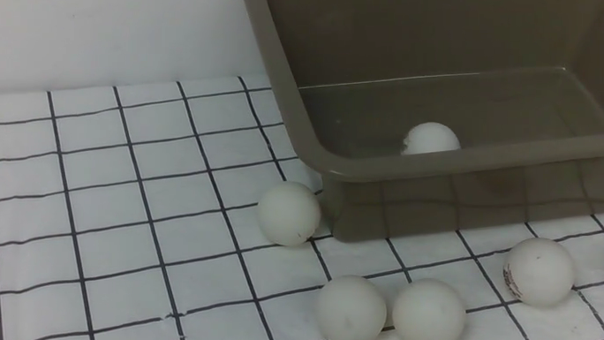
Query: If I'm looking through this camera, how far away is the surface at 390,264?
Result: 19.6 inches.
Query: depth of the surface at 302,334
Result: 17.8 inches.
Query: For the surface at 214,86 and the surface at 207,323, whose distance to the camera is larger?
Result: The surface at 214,86.
